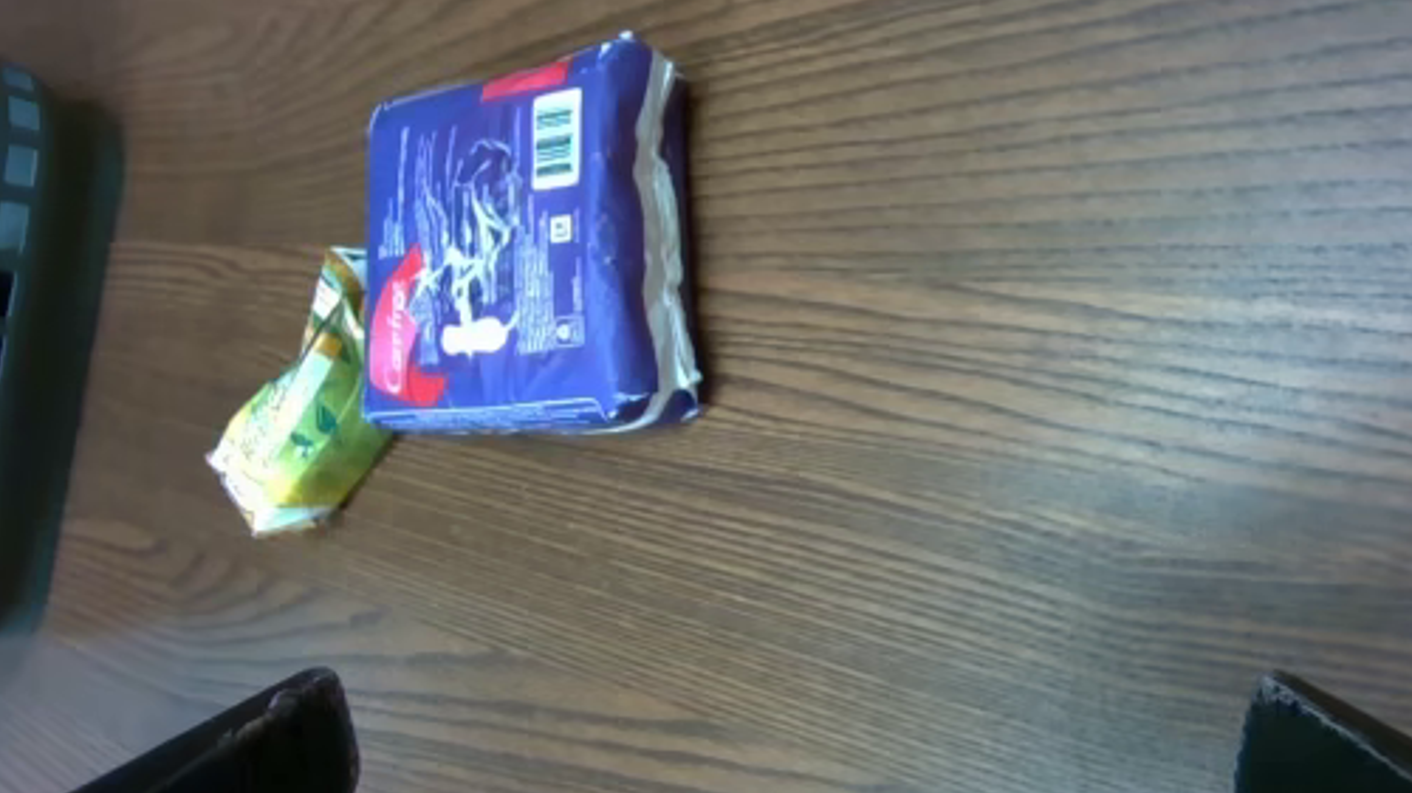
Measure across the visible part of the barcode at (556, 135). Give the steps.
Real size ~ 3.3 cm
Opposite edges: (556, 91), (556, 187)
Size in the image = 187 - 91 = 96 px
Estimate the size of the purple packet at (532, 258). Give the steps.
Real size ~ 12.2 cm
Opposite edges: (532, 71), (532, 430)
Size in the image = 430 - 71 = 359 px
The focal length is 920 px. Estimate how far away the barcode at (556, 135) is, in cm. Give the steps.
Depth = focal length * real size / size in the image = 920 * 3.3 / 96 = 31.6 cm
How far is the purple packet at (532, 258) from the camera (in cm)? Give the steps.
Depth = focal length * real size / size in the image = 920 * 12.2 / 359 = 31.3 cm
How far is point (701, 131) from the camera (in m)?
0.347
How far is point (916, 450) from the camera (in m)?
0.300
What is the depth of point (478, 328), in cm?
31.4
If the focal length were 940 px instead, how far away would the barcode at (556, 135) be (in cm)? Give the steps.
Depth = focal length * real size / size in the image = 940 * 3.3 / 96 = 32.3 cm
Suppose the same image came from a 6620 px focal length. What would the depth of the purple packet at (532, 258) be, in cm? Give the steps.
Depth = focal length * real size / size in the image = 6620 * 12.2 / 359 = 225.0 cm
